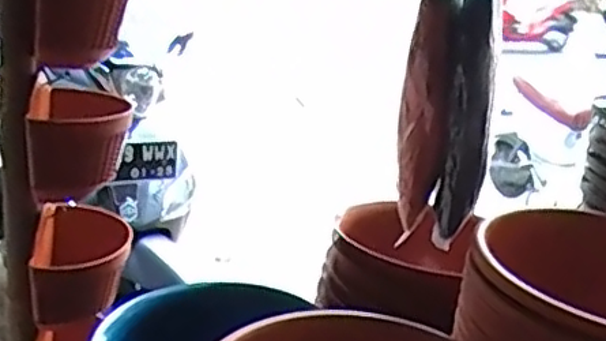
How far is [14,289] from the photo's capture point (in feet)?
3.411

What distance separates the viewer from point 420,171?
0.836m

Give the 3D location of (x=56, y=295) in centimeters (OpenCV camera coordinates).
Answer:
(-32.1, 16.2, 103.0)

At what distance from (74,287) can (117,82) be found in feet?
3.302

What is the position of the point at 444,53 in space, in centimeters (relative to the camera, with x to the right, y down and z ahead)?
(15.0, -12.3, 80.7)

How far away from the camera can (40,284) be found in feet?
3.321

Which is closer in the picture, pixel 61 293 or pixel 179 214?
pixel 61 293

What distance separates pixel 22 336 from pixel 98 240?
0.524 ft

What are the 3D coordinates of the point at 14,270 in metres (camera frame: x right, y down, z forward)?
(-0.383, 0.133, 1.053)

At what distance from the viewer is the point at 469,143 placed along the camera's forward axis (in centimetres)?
82.0

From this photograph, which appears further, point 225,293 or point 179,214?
point 179,214

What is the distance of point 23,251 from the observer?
3.438 ft

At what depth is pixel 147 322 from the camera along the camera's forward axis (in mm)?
979

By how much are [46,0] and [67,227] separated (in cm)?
36.0

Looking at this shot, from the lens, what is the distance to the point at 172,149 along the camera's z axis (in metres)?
1.956

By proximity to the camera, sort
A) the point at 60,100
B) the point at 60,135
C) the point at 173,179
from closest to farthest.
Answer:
the point at 60,135 < the point at 60,100 < the point at 173,179

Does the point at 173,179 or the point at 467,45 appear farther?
the point at 173,179

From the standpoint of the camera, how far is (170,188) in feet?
6.571

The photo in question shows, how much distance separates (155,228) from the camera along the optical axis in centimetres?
199.1

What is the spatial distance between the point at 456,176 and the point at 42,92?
1.819 ft

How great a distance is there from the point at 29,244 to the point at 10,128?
15.9cm

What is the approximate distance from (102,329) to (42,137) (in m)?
0.245

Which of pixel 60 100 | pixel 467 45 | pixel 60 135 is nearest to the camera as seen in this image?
pixel 467 45
